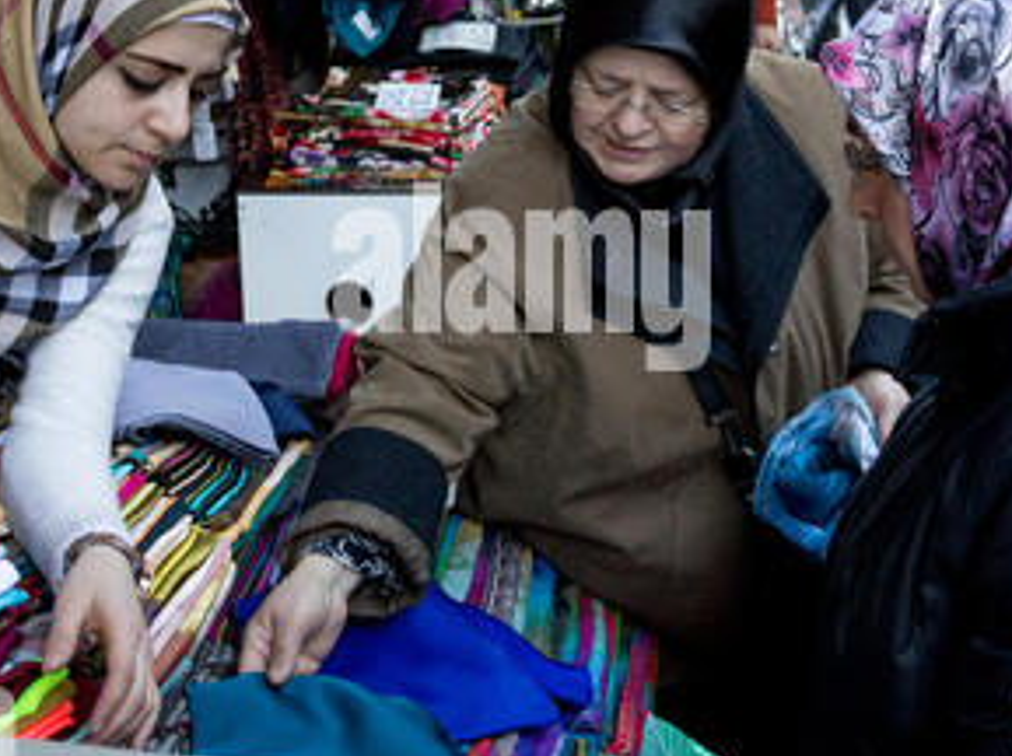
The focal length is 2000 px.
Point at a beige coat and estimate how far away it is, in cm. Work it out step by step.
Pixel: (604, 390)
Endpoints: (358, 593), (849, 180)
Size in the image = sqrt((849 - 358)^2 + (593 - 180)^2) = 642 px
Physical size: about 59.5 cm
Depth = focal length * physical size / size in the image = 2000 * 59.5 / 642 = 185.4 cm
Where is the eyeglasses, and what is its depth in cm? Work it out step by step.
Pixel: (649, 103)
Endpoints: (572, 89), (705, 120)
Size in the image = sqrt((705 - 572)^2 + (120 - 89)^2) = 137 px
Physical size: about 12.9 cm
Depth = focal length * physical size / size in the image = 2000 * 12.9 / 137 = 188.3 cm
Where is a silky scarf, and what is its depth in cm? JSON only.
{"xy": [8, 89], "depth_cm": 168.9}
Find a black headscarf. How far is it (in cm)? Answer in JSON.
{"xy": [684, 29], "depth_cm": 186.8}
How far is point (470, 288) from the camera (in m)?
1.832
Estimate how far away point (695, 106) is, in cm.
189.4
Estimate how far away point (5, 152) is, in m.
1.702
